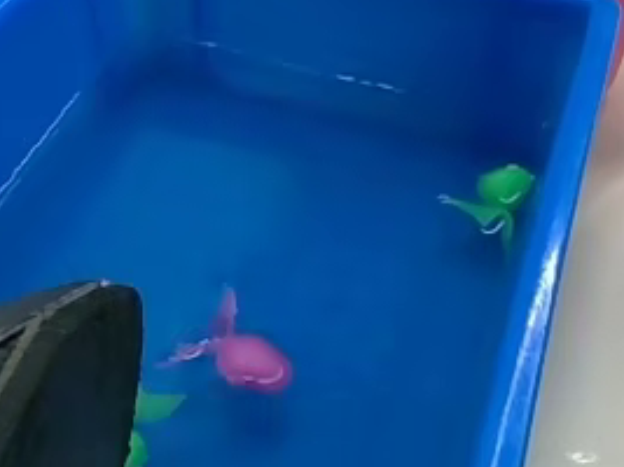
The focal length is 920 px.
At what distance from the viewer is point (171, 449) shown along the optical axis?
0.820ft

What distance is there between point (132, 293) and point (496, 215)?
0.25 m

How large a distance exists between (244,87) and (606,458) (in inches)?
8.10

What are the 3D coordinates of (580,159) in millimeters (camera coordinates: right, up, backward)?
(76, 21, -258)

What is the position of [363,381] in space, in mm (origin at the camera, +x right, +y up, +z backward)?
(15, -44, -271)

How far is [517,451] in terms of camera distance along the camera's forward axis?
187mm

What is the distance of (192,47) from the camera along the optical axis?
0.38 m

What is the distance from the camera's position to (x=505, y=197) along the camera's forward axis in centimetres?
32.7

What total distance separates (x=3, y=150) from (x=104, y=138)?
0.162ft

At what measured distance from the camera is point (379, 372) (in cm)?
27.4

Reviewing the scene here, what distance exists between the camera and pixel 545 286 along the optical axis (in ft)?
0.73

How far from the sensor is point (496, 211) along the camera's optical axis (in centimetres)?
33.0

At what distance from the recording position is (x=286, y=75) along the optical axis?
374 mm

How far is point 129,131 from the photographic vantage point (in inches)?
14.54

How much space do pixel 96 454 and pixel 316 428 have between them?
0.18 m

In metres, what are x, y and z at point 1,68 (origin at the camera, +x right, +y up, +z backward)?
(-0.099, 0.052, -0.312)

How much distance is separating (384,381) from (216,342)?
5.2cm
